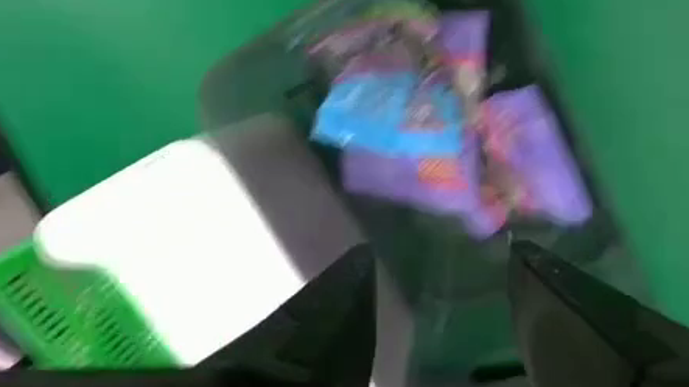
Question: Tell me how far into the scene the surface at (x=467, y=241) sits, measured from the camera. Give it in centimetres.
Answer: 29 cm

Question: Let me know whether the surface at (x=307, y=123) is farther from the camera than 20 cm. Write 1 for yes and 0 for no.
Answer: 1

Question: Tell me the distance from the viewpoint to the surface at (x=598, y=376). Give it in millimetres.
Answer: 67 mm

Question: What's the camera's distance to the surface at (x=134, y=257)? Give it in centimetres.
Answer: 29 cm

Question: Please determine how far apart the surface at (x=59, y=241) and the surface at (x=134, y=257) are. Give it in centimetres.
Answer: 4 cm

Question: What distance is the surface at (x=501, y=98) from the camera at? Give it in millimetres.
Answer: 222 mm

